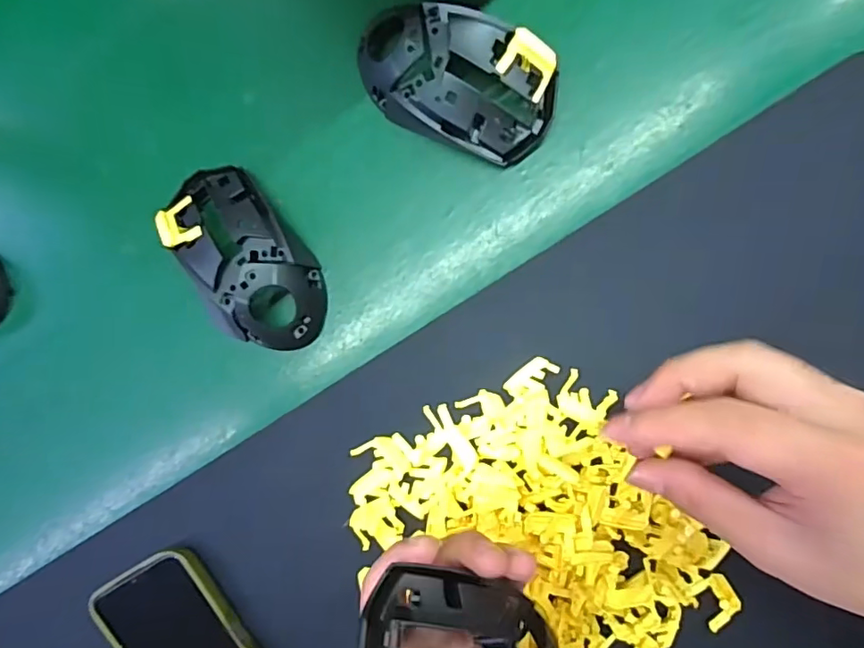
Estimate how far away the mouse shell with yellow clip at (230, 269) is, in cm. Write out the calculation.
Edge pixels: (183, 182), (310, 345)
Real size ≈ 12.3 cm
Size in pixels = √((310 - 183)² + (345 - 182)²) = 207 px
Focal length ≈ 550 px
Depth = focal length × real size / size in pixels = 550 × 12.3 / 207 = 32.7 cm
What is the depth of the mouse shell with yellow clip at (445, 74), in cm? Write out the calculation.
Edge pixels: (360, 38), (553, 116)
Real size ≈ 11.6 cm
Size in pixels = √((553 - 360)² + (116 - 38)²) = 208 px
Depth = focal length × real size / size in pixels = 550 × 11.6 / 208 = 30.7 cm
